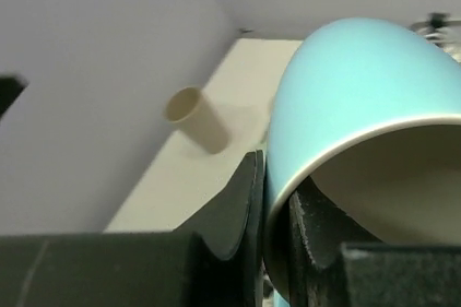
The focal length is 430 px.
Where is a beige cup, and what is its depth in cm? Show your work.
Location: (189, 109)
Edge pixels: (174, 95), (225, 147)
Size in pixels = √((225 - 174)² + (147 - 95)²) = 73 px
Real size ≈ 14.2 cm
Distance = focal length · real size / size in pixels = 430 · 14.2 / 73 = 83.6 cm
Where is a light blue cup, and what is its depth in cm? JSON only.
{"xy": [457, 153], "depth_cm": 15.4}
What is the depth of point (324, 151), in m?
0.099
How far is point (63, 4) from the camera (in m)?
0.788
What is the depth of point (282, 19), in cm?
102.1
